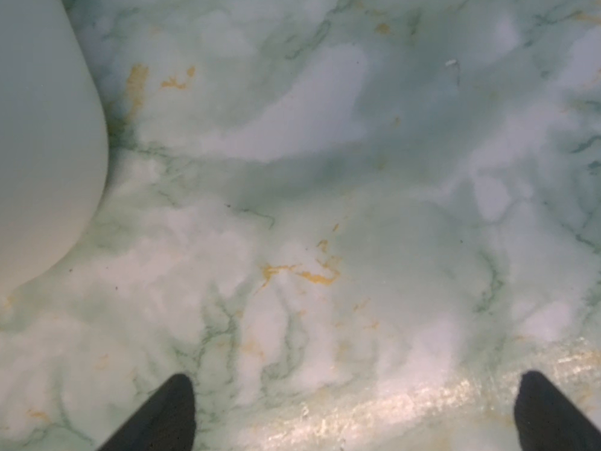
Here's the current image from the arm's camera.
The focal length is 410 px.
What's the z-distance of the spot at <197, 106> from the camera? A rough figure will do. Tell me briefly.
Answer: About 0.14 metres from the camera.
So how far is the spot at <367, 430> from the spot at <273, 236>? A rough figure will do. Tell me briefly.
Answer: roughly 0.07 metres
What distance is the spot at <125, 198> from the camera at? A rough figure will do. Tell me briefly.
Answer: Maybe 0.16 metres.
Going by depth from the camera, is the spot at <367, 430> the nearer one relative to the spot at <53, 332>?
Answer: Yes
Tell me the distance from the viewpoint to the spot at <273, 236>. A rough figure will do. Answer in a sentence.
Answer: I'd estimate 0.15 metres.
